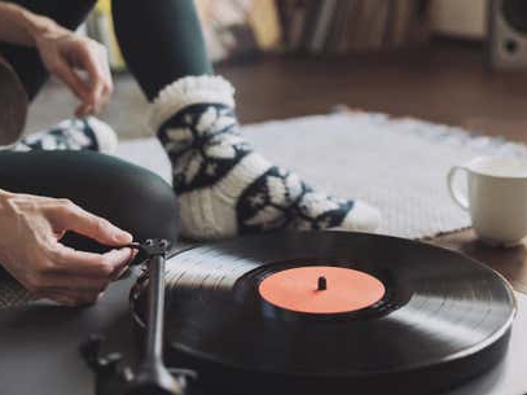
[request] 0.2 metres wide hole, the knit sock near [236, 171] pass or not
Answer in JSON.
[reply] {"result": true}
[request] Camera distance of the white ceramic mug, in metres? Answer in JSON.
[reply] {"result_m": 1.50}
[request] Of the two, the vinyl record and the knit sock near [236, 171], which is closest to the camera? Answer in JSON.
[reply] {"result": "vinyl record"}
